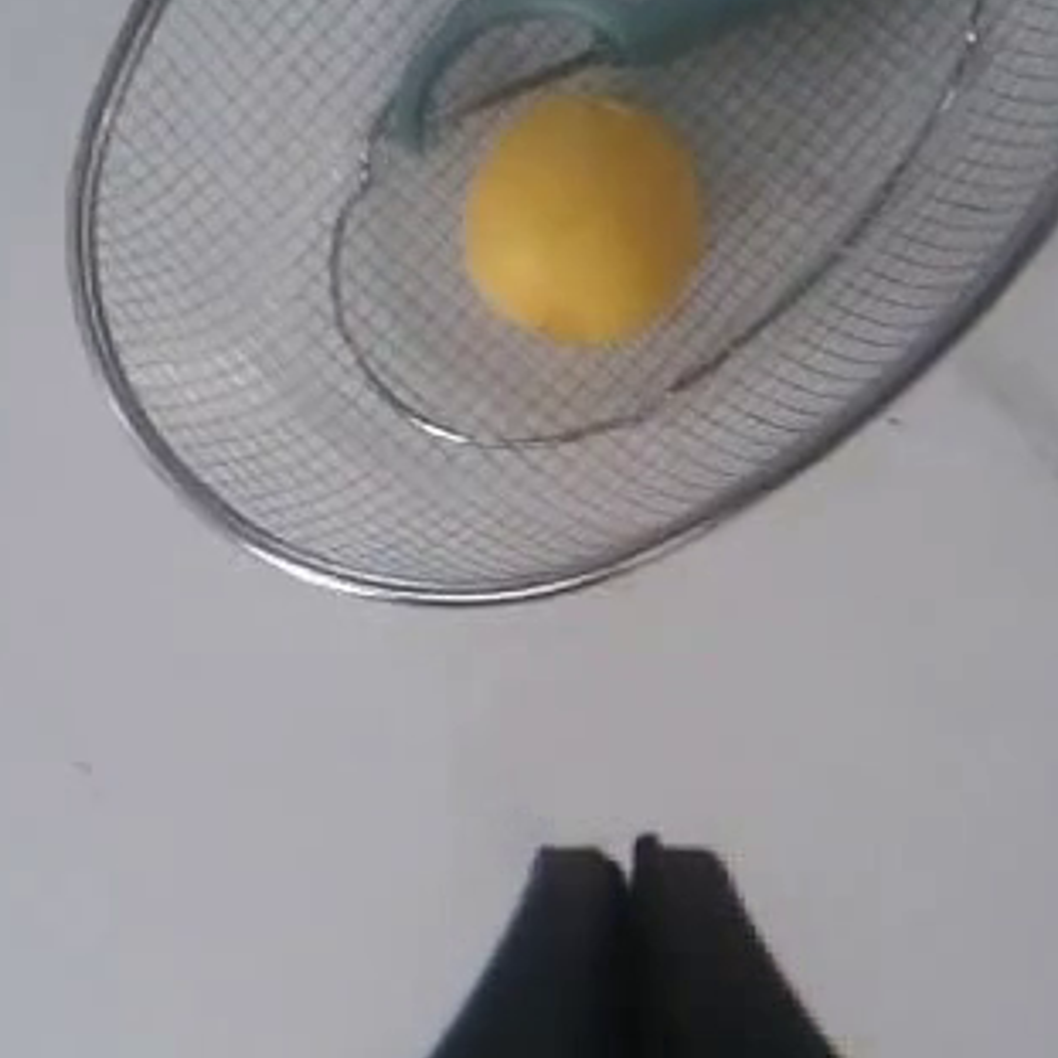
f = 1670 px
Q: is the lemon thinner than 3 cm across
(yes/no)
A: No
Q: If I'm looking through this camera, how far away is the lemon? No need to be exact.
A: About 40 cm
